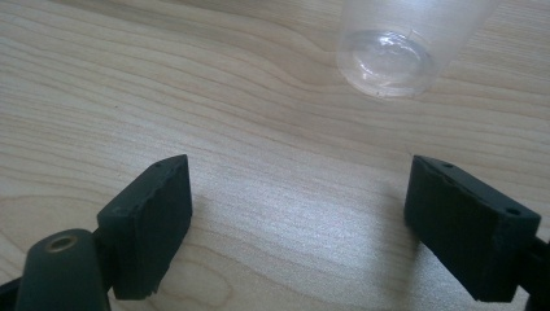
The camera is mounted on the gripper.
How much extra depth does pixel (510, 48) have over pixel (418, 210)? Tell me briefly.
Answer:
Roughly 6.2 centimetres farther from the camera.
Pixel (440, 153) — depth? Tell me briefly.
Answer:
11.6 centimetres from the camera.
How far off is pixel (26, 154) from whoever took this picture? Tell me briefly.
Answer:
Estimated at 11.6 centimetres.
